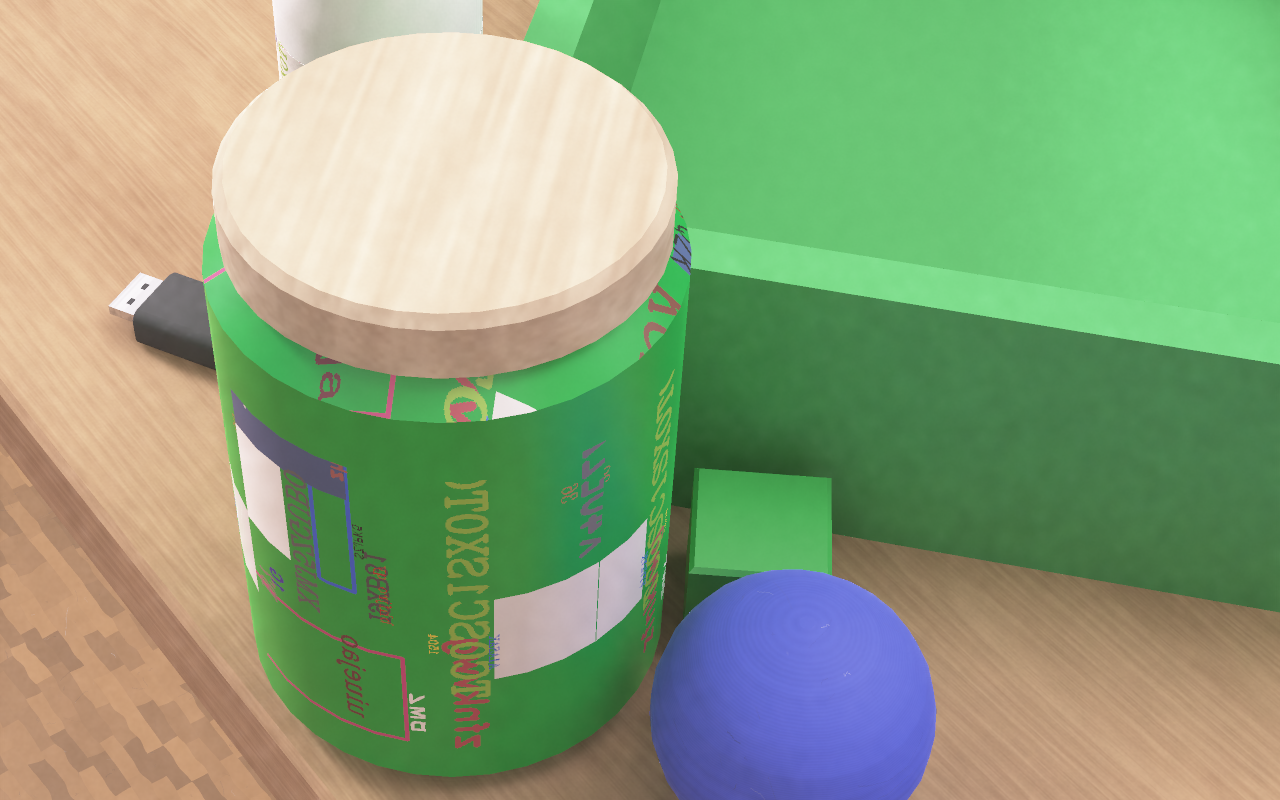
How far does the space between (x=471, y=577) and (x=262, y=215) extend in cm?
7.7

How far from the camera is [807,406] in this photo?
0.45m

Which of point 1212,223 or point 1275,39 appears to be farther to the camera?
point 1275,39

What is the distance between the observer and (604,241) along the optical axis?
1.143 ft

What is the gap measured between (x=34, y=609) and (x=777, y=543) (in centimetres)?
93.2

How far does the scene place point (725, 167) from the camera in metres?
0.57

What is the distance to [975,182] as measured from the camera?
567 millimetres

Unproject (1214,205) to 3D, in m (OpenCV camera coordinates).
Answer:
(0.159, -0.054, 0.565)

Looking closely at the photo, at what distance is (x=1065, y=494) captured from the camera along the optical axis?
1.489 ft

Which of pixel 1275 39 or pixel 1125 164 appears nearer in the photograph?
pixel 1125 164

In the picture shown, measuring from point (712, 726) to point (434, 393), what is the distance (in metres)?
0.09

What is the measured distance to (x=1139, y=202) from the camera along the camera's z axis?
22.21 inches

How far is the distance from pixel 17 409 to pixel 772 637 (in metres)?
0.21

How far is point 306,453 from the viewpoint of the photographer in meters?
0.36

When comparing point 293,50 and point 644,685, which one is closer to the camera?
point 644,685

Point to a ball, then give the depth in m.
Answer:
(792, 695), 0.379 m

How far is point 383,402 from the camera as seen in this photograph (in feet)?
1.13

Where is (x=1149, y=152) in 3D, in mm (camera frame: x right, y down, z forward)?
(145, -70, 580)
